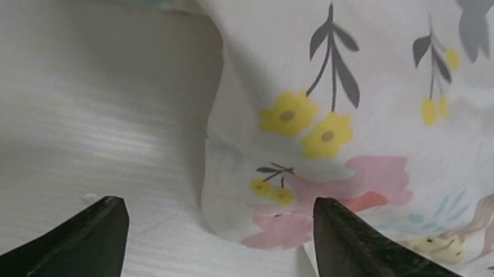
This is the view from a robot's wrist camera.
Project the fingertip-to-animal-and-leaf patterned cloth seen at (372, 79) vector onto the approach axis: how long is it? (Unit: cm) Number only. Answer: 2.6
What's the left-right separation from the fingertips to the animal-and-leaf patterned cloth seen at (372, 79)? (Unit: cm) Answer: right 4.5
